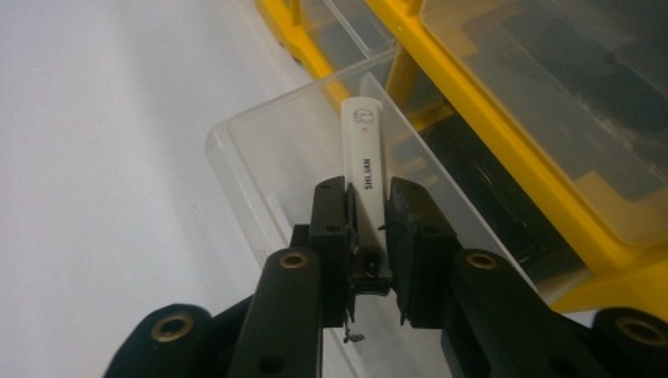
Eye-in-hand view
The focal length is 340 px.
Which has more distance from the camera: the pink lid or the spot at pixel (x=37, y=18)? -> no pink lid in view
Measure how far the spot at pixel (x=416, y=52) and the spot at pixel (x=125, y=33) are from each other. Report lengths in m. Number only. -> 0.273
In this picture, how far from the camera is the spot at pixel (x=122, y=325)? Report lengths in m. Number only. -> 0.197
